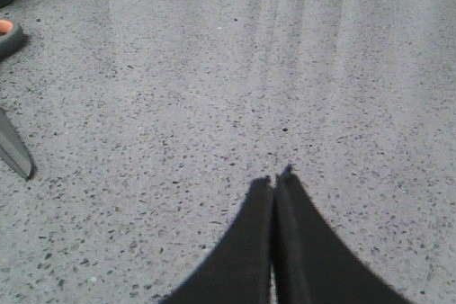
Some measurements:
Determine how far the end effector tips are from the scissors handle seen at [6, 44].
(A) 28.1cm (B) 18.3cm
A
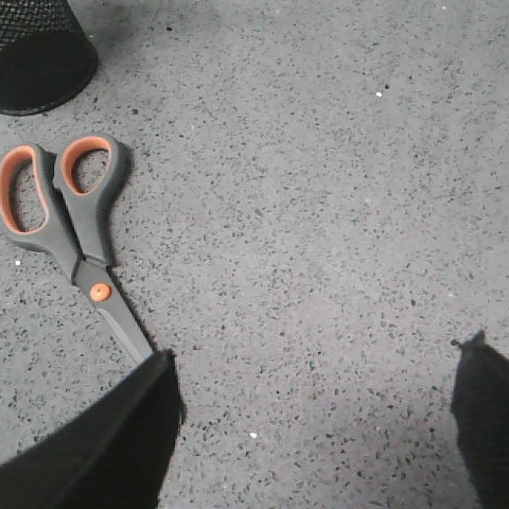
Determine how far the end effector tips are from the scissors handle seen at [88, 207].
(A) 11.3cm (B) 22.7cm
B
